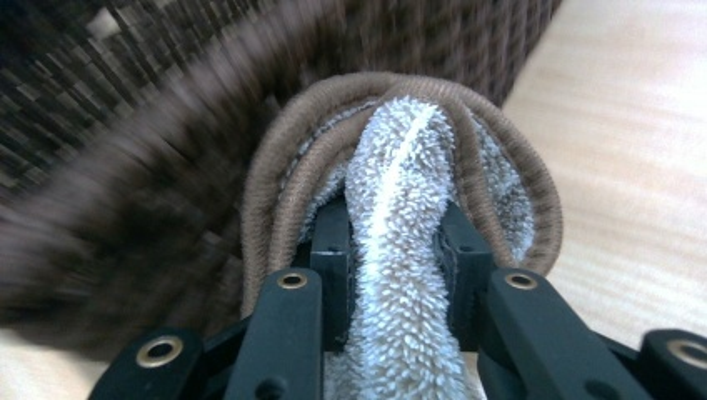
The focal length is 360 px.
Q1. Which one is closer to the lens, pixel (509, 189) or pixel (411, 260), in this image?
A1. pixel (411, 260)

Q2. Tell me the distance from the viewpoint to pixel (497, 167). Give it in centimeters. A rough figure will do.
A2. 12 centimetres

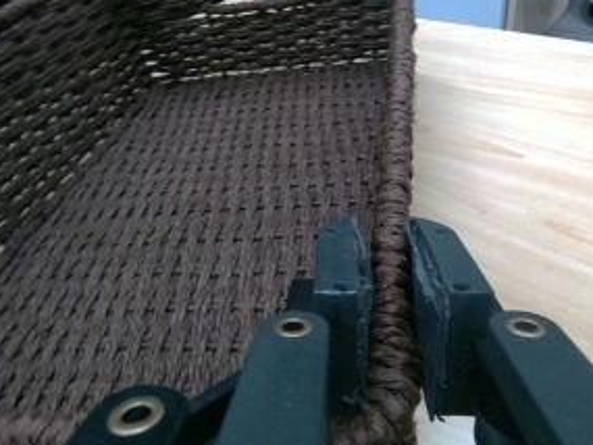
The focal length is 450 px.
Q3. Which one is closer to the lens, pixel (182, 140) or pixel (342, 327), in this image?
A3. pixel (342, 327)

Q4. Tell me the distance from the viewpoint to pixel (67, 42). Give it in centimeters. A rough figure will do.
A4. 34 centimetres

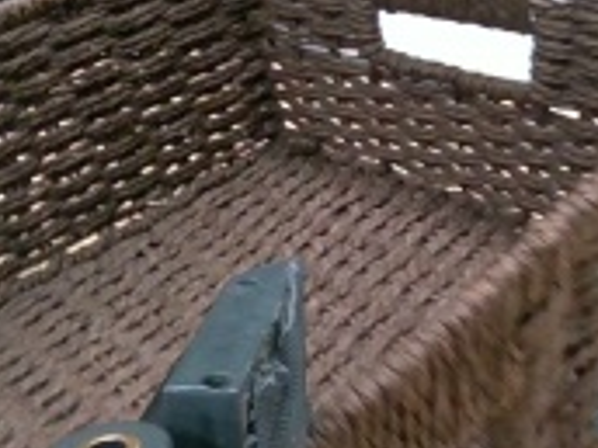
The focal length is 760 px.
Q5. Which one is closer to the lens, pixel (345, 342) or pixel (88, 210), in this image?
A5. pixel (345, 342)

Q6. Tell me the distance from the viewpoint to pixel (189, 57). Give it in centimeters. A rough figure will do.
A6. 39 centimetres

